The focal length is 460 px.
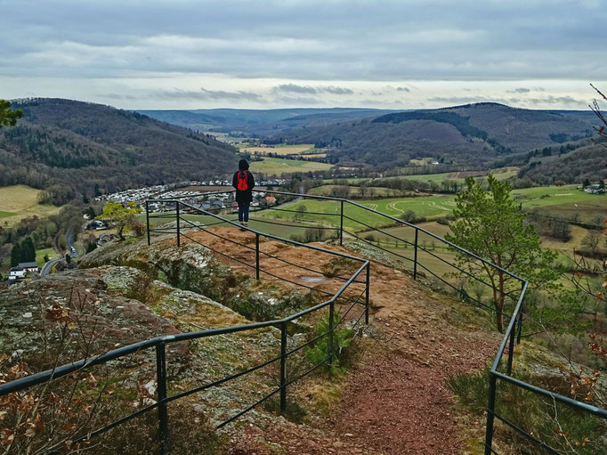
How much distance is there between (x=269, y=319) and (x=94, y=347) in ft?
11.4

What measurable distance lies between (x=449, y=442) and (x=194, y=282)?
18.9 ft

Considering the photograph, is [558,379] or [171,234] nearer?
[558,379]

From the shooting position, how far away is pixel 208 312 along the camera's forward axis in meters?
7.20

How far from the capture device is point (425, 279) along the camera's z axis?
10.6 m

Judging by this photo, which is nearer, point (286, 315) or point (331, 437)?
point (331, 437)

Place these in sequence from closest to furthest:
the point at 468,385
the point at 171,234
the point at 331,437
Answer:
1. the point at 331,437
2. the point at 468,385
3. the point at 171,234

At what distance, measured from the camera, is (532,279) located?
15016 millimetres

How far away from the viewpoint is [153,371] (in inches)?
180

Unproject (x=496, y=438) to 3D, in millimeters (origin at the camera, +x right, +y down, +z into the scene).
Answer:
(1906, 2086, 4551)

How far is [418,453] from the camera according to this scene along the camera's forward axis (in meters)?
4.43

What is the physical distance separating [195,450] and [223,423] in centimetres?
34

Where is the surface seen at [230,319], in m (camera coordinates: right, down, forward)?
(-1.11, 1.40, 7.05)

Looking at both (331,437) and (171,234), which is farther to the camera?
(171,234)

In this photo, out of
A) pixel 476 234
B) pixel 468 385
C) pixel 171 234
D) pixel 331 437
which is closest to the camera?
pixel 331 437

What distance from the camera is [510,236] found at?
14984mm

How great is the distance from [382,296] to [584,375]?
3295mm

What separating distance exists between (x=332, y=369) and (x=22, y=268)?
4037 cm

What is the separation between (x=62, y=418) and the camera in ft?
8.43

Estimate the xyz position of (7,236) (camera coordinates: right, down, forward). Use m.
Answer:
(-36.70, 1.10, 57.06)

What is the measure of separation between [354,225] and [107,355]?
143ft

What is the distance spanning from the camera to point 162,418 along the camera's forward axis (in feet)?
10.7

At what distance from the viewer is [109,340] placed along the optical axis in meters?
4.76
